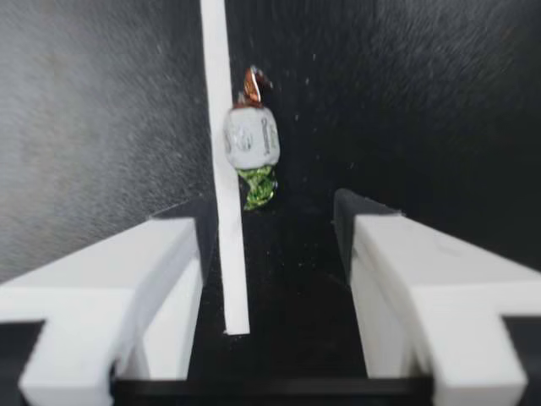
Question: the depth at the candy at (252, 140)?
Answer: roughly 18.5 cm

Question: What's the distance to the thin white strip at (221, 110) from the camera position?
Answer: roughly 20.0 cm

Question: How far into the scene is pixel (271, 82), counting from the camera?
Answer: roughly 20.0 cm

